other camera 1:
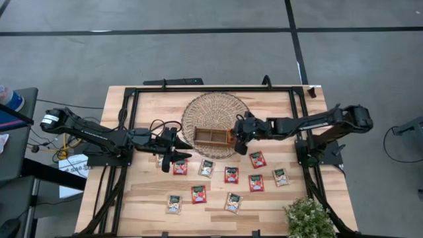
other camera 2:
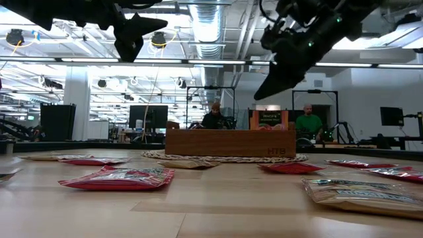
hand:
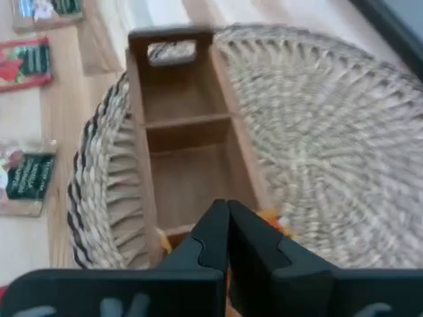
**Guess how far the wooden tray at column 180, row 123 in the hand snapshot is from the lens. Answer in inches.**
Looks like 8.1 inches.

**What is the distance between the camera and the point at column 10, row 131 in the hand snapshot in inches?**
It's roughly 9.7 inches from the lens.

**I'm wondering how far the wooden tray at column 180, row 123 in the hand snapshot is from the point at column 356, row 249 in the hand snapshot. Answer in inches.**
It comes to 6.5 inches.

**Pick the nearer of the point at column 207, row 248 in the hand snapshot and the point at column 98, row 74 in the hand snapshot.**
The point at column 207, row 248 in the hand snapshot is closest.

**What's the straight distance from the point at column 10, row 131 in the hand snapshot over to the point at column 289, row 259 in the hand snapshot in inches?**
Straight line: 10.7 inches.

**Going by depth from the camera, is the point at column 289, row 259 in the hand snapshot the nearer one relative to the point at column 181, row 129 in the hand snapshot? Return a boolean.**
true

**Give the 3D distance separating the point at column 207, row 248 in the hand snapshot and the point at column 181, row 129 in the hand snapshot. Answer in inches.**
It comes to 6.0 inches.

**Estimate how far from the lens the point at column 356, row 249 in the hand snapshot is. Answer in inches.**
Around 8.8 inches.

